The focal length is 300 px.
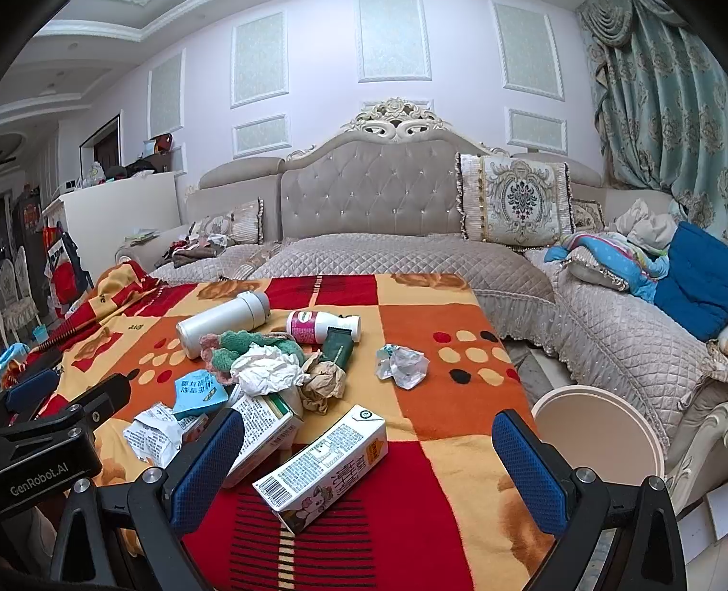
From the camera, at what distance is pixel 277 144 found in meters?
1.854

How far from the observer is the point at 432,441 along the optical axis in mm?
258

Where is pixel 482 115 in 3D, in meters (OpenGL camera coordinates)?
(0.776, 1.225, -1.590)

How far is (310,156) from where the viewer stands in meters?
1.750

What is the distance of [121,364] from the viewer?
40.5 centimetres

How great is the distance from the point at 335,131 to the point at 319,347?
180.7 cm

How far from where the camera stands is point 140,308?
650 millimetres

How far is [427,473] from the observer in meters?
0.223

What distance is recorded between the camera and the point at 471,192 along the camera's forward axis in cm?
145.1

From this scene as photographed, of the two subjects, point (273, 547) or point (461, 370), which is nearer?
point (273, 547)

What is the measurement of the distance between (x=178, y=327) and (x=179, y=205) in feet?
7.392

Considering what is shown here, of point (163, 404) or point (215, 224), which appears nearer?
point (163, 404)

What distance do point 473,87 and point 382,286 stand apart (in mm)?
1795

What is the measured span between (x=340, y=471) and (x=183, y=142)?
2.688 m

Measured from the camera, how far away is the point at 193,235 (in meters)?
1.775

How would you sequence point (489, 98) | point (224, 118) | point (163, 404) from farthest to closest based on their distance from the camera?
point (224, 118) → point (489, 98) → point (163, 404)

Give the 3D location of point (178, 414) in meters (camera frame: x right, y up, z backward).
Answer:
(-0.206, -0.125, -0.258)

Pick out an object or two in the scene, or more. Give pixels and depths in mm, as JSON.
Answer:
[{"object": "round beige bin", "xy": [600, 438], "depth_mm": 360}, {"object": "foil wad", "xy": [403, 364], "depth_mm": 344}, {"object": "milk carton", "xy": [323, 472], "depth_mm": 184}]
